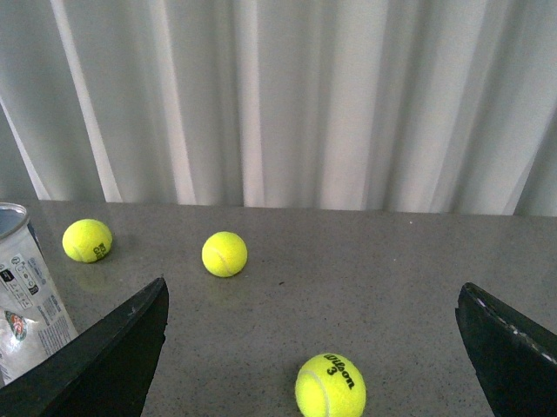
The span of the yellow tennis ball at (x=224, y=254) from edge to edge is 6.6cm.
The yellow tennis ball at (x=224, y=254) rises 6.2cm from the table.
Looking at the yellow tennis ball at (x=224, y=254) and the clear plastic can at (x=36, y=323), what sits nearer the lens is the clear plastic can.
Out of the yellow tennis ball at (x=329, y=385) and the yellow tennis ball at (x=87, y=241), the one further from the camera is the yellow tennis ball at (x=87, y=241).
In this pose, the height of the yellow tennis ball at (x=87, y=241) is 6.2cm.
